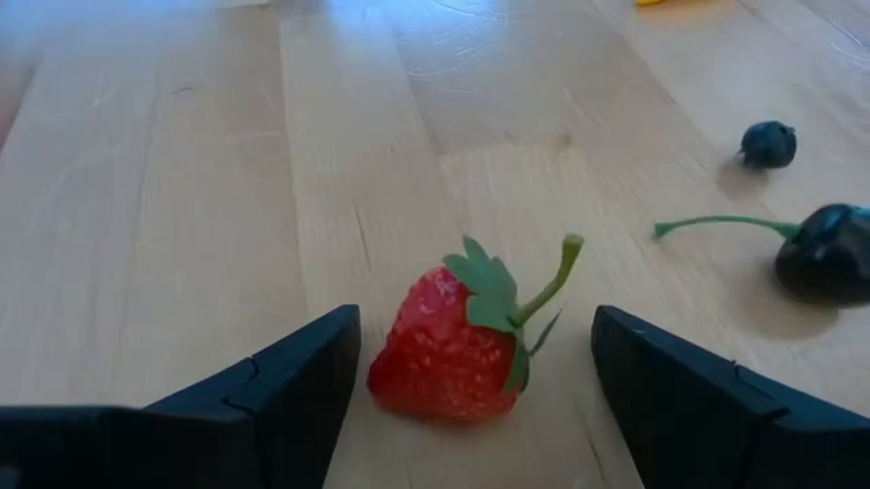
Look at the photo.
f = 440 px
Q1. How far ahead of the fingertips, along the gripper's axis, is the dark cherry, in millimeters? No need to be exact.
A1. About 6 millimeters

Q2. In the gripper's own coordinates, how far up or down is the dark cherry from its approach axis, in millimeters? No need to be exact.
A2. 17 millimeters up

Q3. For alignment with the small dark berry, how should the TCP move across and up or down in its own frame, in millimeters? No need to be exact.
A3. 93 millimeters to the right / 40 millimeters up

Q4. Would you say the dark cherry is left or right of the gripper?
A4. Right

Q5. How far across, left or right, is the red strawberry from the jaws, in millimeters? No need to be exact.
A5. 7 millimeters to the left

Q6. What is the remaining forward travel for the fingers to reach the small dark berry, in millimeters? No need to be exact.
A6. About 44 millimeters

Q7. What's the z-distance of the red strawberry from the camera, in millimeters? No need to be exact.
A7. About 91 millimeters

